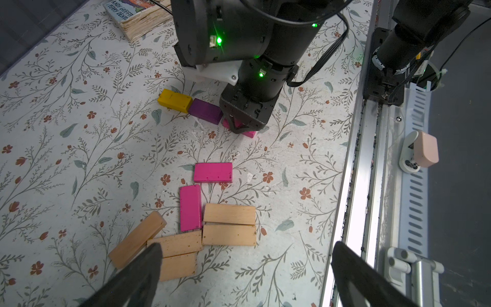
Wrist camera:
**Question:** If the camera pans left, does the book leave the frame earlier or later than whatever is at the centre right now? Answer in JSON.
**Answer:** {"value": "later"}

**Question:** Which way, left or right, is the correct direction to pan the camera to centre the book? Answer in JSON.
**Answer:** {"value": "left"}

